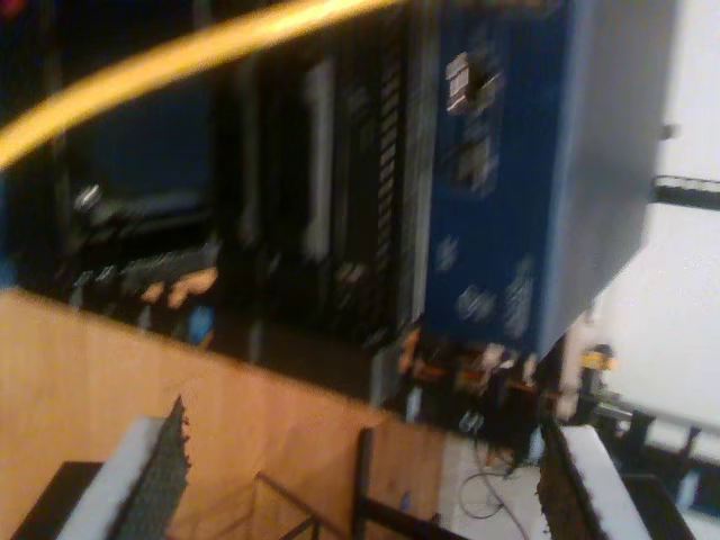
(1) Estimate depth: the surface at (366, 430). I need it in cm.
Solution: 210.0 cm
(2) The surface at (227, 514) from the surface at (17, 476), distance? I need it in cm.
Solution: 61.5 cm
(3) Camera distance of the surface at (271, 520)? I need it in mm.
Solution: 1703 mm
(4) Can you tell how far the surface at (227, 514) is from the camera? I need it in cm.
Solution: 151.5 cm
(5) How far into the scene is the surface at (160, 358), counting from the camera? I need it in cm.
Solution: 120.2 cm
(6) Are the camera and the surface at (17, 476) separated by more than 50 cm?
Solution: yes
